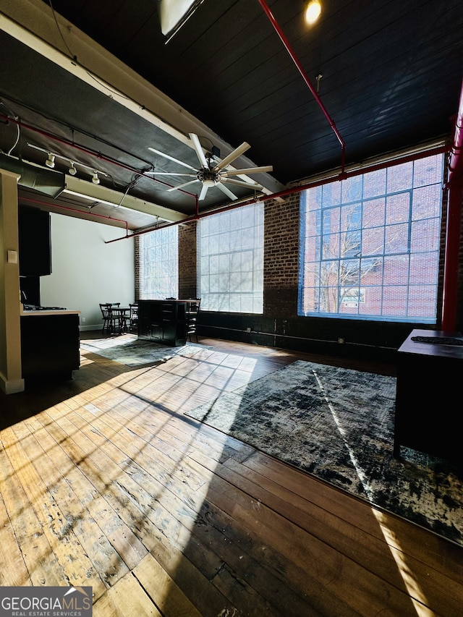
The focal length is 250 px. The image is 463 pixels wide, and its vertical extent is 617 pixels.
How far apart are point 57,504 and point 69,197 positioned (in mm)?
6969

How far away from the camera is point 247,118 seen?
341 cm

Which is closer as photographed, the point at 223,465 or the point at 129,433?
the point at 223,465

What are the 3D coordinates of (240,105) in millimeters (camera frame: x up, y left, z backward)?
(2532, -113, -3166)

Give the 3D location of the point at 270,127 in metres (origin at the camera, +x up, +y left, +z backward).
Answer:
(2.57, -0.55, -3.60)

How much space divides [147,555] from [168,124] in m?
3.88

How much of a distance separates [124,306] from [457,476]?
903 centimetres

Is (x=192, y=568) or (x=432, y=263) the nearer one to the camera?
(x=192, y=568)

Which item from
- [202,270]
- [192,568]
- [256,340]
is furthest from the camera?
[202,270]

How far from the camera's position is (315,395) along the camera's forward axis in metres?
2.92

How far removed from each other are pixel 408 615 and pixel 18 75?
4941 millimetres

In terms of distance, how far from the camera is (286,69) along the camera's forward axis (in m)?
2.62

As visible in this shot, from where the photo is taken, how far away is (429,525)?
1.28 metres

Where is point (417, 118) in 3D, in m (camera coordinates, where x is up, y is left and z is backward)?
(2.52, -2.46, -3.35)

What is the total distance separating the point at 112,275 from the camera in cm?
862

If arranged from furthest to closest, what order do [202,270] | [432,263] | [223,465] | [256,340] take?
[202,270] → [256,340] → [432,263] → [223,465]

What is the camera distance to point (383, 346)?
166 inches

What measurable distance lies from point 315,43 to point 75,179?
16.8 feet

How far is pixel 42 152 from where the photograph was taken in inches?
171

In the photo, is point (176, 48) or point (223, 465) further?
point (176, 48)

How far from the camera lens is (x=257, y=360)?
14.7 feet

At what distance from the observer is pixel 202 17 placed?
2129 millimetres

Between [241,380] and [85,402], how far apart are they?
185 centimetres
